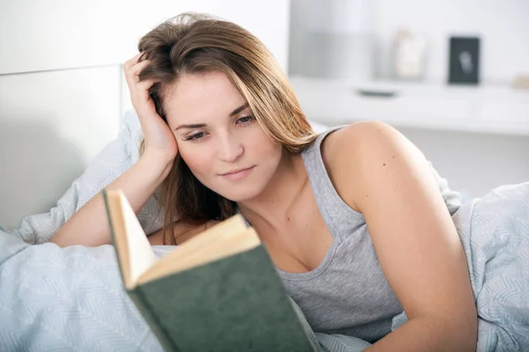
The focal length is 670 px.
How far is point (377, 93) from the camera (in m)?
3.19
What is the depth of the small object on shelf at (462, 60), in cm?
326.0
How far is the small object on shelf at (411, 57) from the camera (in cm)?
331.2
